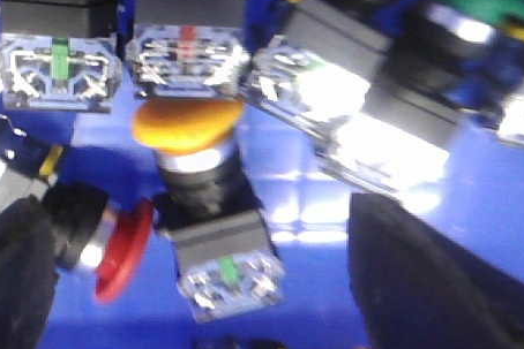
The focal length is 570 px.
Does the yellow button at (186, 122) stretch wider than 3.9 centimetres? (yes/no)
no

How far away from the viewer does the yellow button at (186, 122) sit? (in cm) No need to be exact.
Close to 17 centimetres.

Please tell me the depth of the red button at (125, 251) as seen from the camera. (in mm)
Roughly 184 millimetres from the viewpoint.

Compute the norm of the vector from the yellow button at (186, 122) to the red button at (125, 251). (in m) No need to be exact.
About 0.05 metres apart.

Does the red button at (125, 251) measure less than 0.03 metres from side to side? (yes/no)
yes

